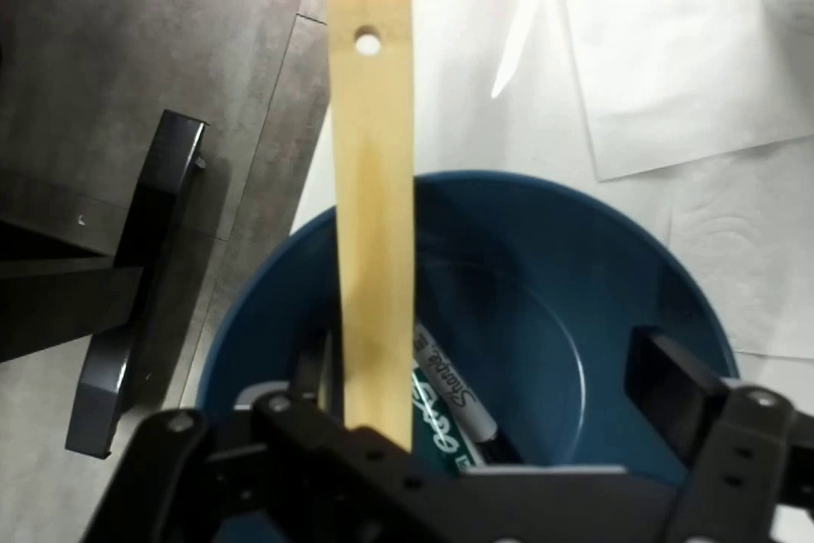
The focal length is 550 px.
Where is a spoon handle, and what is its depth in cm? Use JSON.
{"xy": [376, 226], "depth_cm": 15.8}
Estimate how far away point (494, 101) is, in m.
0.231
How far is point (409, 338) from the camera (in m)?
0.162
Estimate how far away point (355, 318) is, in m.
0.160
